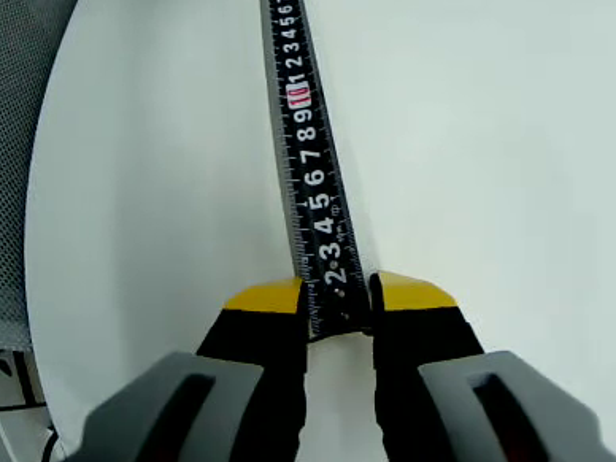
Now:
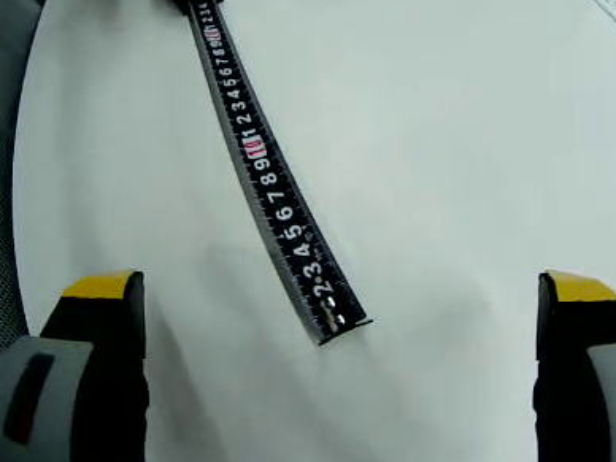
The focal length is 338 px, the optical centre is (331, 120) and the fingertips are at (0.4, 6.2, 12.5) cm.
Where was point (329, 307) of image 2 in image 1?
[336, 299]
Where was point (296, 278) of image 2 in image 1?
[307, 257]
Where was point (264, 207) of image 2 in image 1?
[292, 167]
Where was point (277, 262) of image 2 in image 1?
[291, 232]
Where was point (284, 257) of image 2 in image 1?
[300, 230]
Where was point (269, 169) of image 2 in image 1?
[309, 122]
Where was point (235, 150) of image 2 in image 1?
[275, 95]
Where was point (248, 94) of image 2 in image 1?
[304, 35]
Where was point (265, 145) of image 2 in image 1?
[311, 93]
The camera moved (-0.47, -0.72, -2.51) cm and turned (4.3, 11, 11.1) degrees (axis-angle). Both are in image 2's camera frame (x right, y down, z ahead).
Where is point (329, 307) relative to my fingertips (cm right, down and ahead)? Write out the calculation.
In image 1: (336, 299)
Lens distortion: too large to triangulate
Depth ≈ 12.7 cm
Right of the camera ≈ -0.1 cm
Down from the camera ≈ 7.9 cm
Offset = (right, down, depth) - fingertips = (-0.1, 7.9, 12.7) - (0.4, 6.2, 12.5) = (-0.5, 1.7, 0.2) cm
Between the fingers? maybe
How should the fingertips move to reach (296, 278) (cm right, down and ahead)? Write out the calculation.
In image 1: (307, 257)
Lens distortion: too large to triangulate
Depth ≈ 13.5 cm
Right of the camera ≈ -1.5 cm
Down from the camera ≈ 6.9 cm
Offset = (right, down, depth) - fingertips = (-1.5, 6.9, 13.5) - (0.4, 6.2, 12.5) = (-1.9, 0.7, 1.0) cm
Between the fingers? maybe
